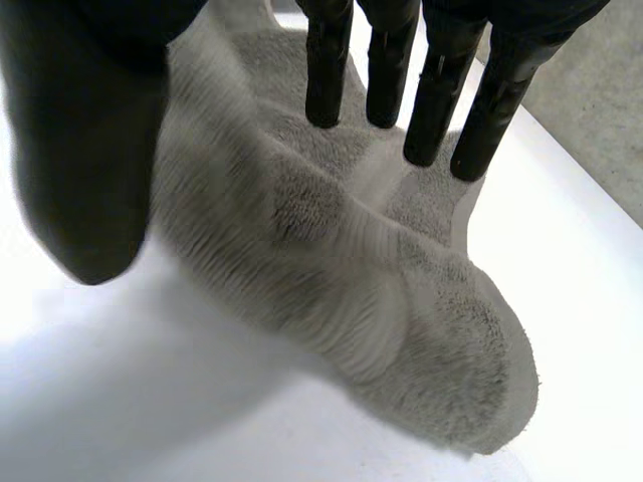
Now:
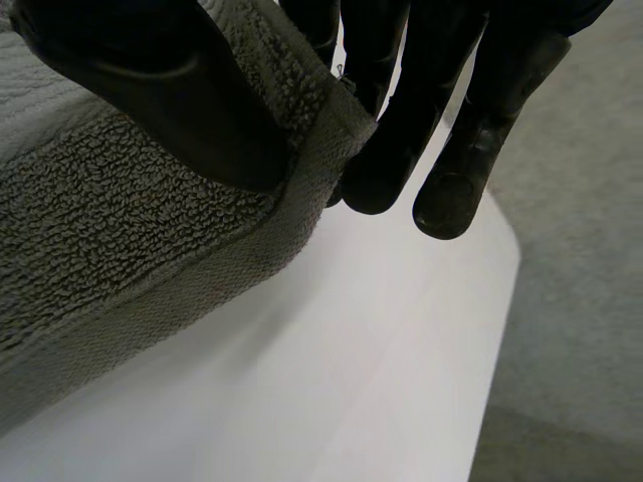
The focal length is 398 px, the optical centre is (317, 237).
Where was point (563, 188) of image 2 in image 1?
out of view
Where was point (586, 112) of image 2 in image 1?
out of view
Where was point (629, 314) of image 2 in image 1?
out of view
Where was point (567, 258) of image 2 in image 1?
out of view
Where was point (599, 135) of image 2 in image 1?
out of view
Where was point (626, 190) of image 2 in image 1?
out of view
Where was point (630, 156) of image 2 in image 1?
out of view
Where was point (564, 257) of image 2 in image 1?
out of view
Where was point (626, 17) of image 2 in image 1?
out of view
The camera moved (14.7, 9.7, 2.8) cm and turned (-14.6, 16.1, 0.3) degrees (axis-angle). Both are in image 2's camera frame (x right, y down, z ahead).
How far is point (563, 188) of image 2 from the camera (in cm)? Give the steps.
Same point in image 1: out of view, so can't triangulate
Estimated depth ≈ 58.9 cm
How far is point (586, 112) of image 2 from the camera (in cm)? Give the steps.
Same point in image 1: out of view, so can't triangulate
Estimated depth ≈ 53.9 cm
